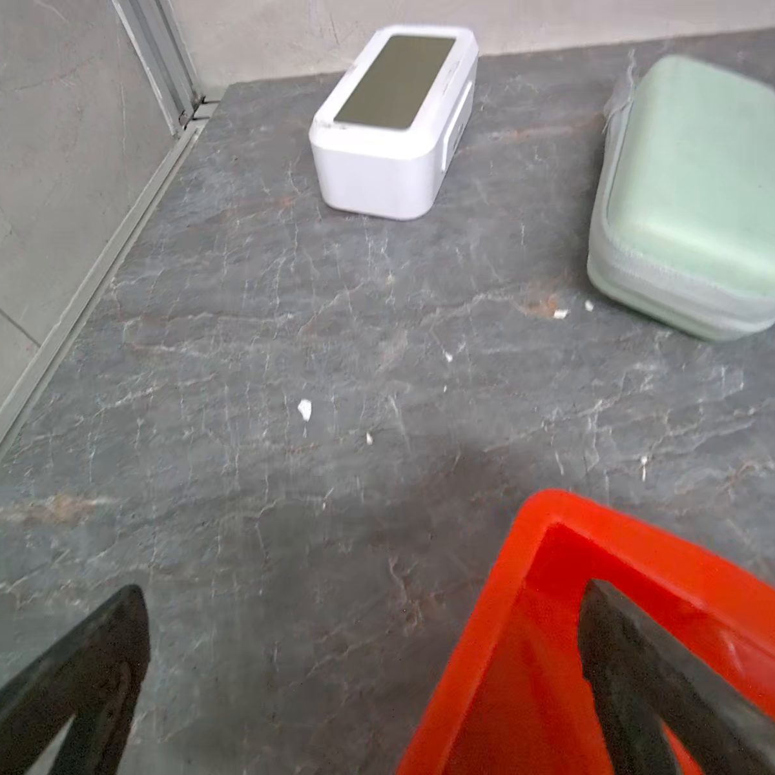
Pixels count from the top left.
Query: left or right to line up w/ the bin at <684, 564>?
Result: right
